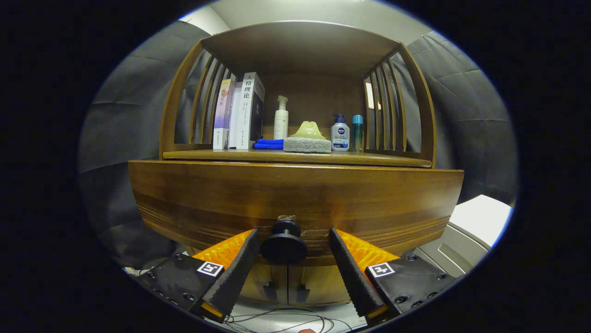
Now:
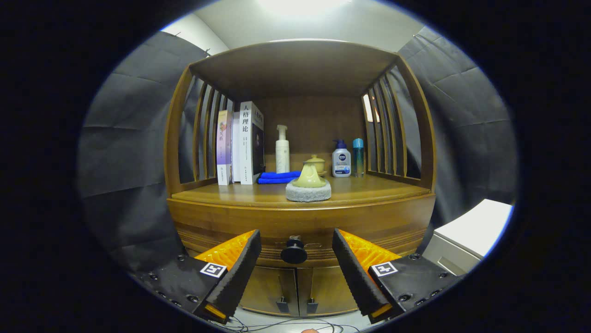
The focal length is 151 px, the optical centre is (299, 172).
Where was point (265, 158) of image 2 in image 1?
[263, 130]
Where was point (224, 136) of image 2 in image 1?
[225, 101]
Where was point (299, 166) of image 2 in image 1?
hidden
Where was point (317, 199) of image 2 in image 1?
[316, 150]
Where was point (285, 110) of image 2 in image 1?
[286, 86]
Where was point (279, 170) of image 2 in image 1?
[276, 137]
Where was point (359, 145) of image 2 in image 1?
[359, 121]
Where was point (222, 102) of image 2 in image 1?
[226, 75]
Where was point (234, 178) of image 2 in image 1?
[230, 144]
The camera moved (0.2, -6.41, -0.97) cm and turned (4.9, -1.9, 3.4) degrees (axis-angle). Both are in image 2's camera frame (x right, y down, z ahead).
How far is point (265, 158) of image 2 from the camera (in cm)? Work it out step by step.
In image 1: (263, 130)
Lens distortion: too large to triangulate
Depth by eye ≈ 56.3 cm
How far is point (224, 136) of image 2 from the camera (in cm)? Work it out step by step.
In image 1: (225, 101)
Lens distortion: too large to triangulate
Depth by eye ≈ 36.5 cm
